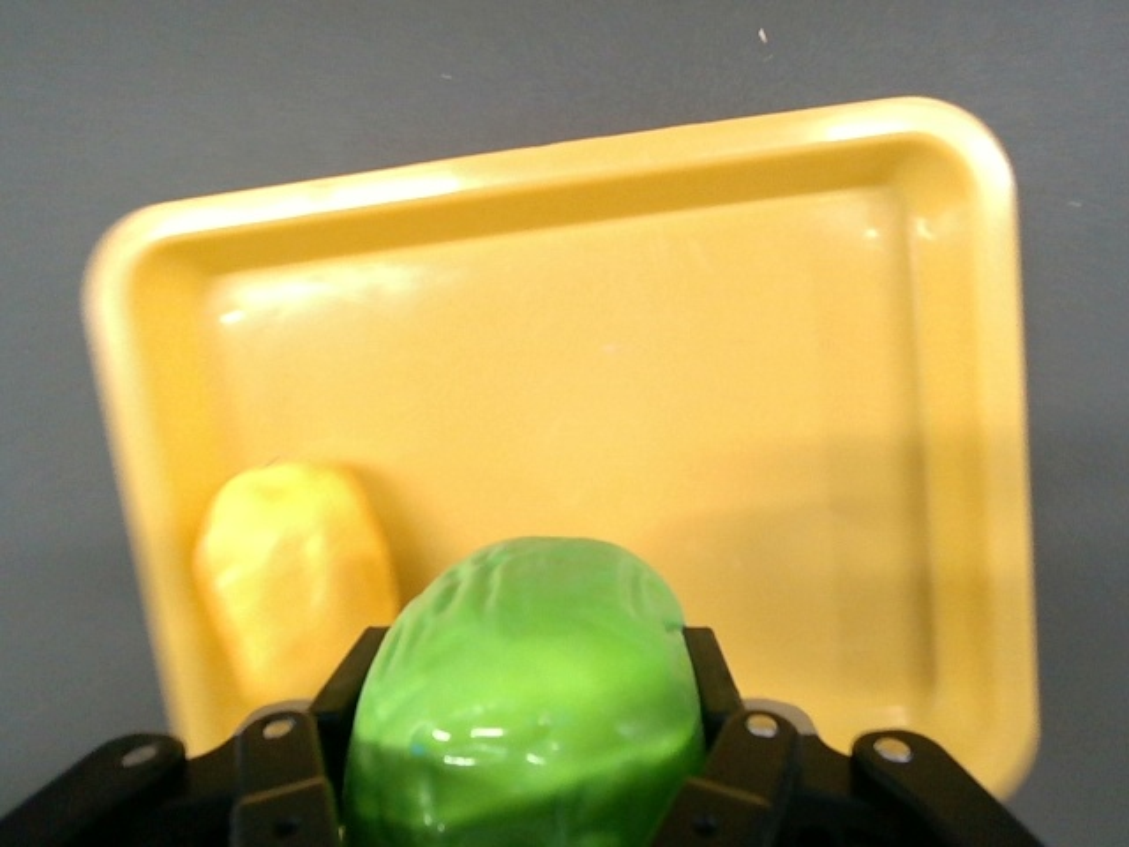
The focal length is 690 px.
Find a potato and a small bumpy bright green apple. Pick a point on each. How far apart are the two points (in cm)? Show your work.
Potato: pixel (293, 567), depth ≈ 25.0 cm
Small bumpy bright green apple: pixel (519, 713), depth ≈ 10.9 cm
Gap in the image plane ≈ 9.4 cm
Depth gap = 25.0 − 10.9 = 14.1 cm
Total distance = √(gap in the image plane² + depth gap²) = √(9.4² + 14.1²) = 16.9 cm
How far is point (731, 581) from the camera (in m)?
0.29
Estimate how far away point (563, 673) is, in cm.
11.3
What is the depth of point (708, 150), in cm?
24.3
